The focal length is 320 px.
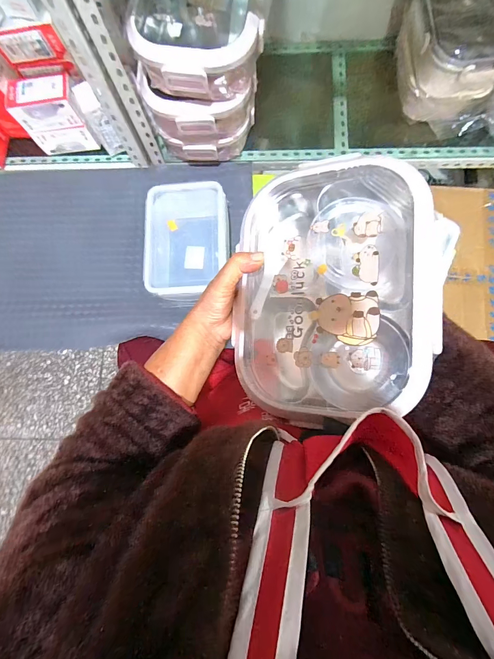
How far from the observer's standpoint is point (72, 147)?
0.693 meters

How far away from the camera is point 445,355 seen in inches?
13.18

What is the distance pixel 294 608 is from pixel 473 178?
1.277 m

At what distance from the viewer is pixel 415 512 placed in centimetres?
19.1

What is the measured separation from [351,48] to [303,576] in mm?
965

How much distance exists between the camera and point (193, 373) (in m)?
0.366

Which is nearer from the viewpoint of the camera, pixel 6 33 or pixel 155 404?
pixel 155 404

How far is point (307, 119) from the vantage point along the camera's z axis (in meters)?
0.920

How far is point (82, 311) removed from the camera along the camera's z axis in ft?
2.137

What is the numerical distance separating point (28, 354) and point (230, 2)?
1.125 m

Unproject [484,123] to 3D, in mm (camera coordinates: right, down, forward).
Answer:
(423, -367, 569)

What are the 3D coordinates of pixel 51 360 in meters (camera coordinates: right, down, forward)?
(-0.683, 0.109, 1.113)

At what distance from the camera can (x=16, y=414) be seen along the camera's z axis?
1080 mm

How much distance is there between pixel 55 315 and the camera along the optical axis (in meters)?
0.649

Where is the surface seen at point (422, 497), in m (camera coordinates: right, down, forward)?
(0.108, 0.103, 0.196)

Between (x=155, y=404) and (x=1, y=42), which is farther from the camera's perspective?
(x=1, y=42)

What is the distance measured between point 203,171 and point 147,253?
0.259 metres

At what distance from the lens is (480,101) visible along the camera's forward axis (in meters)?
0.607

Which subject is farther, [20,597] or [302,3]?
[302,3]

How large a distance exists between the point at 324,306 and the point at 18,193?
2.564 ft

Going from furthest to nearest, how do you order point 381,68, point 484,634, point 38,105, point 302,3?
point 381,68 > point 302,3 > point 38,105 > point 484,634

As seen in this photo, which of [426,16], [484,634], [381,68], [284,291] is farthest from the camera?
[381,68]

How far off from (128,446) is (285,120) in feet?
3.214
